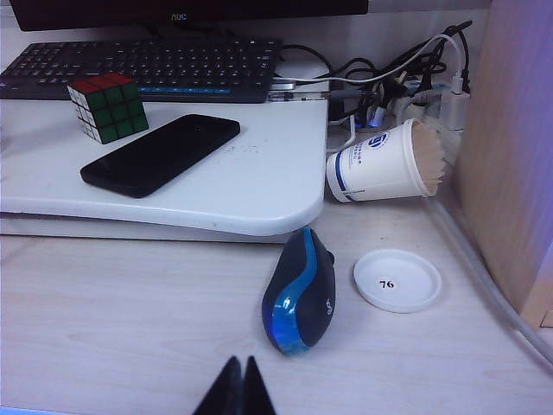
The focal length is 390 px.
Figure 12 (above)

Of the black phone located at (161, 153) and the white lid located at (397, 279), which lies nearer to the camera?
white lid
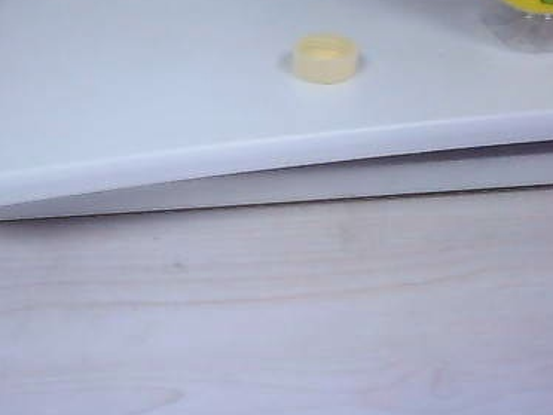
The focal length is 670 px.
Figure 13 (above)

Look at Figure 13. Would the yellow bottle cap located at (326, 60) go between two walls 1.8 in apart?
Yes.
